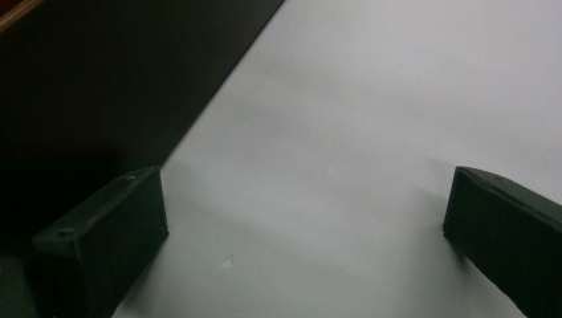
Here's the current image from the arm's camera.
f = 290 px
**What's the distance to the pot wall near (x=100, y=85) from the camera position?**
Approx. 8.0 centimetres

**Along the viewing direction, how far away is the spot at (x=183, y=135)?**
Approx. 12.9 centimetres

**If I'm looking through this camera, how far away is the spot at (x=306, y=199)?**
Approx. 11.9 centimetres

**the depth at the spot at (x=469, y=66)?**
Approx. 14.8 centimetres

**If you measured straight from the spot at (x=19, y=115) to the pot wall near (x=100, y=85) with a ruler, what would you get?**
Approx. 2.1 centimetres

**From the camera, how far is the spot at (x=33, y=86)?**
Approx. 6.5 centimetres

